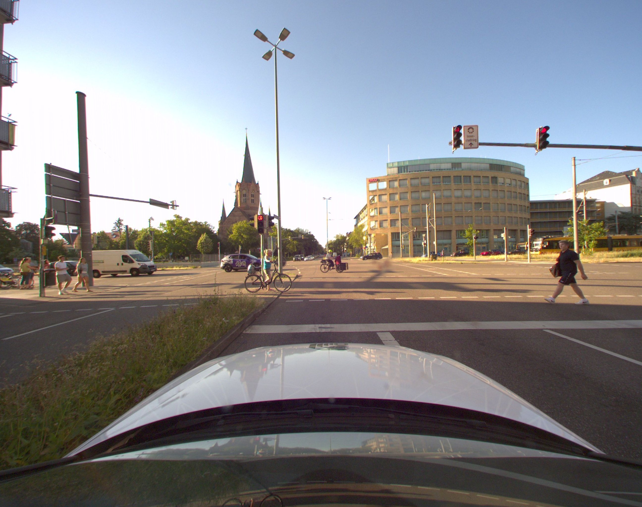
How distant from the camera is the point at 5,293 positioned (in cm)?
1235

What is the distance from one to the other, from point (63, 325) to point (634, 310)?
13662mm

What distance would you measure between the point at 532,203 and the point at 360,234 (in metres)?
56.1

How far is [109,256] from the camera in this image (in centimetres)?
2166

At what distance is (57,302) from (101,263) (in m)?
15.1

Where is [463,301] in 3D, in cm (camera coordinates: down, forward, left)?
(141, 693, -398)

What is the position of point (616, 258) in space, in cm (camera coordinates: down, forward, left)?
(58, 2269, -2745)

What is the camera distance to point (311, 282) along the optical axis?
1172 cm

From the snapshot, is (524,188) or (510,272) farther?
(524,188)

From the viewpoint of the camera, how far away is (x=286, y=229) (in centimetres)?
7883

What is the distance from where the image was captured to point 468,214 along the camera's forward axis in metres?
62.5

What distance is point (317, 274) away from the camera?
52.9 ft

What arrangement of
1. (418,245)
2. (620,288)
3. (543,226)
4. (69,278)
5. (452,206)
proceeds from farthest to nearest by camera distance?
1. (543,226)
2. (418,245)
3. (452,206)
4. (69,278)
5. (620,288)

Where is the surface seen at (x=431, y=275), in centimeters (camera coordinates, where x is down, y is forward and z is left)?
(133, 1369, -606)

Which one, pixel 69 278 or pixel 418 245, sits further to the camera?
pixel 418 245

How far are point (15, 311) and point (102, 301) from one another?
2.18 meters

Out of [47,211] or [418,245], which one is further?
[418,245]

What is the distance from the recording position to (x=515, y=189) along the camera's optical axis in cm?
6664

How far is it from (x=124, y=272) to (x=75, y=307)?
53.9ft

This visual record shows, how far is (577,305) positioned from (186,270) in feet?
99.4

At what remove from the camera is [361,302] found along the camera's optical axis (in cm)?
715

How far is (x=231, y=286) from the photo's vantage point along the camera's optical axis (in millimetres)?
11877

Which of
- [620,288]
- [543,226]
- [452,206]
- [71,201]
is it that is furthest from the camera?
[543,226]
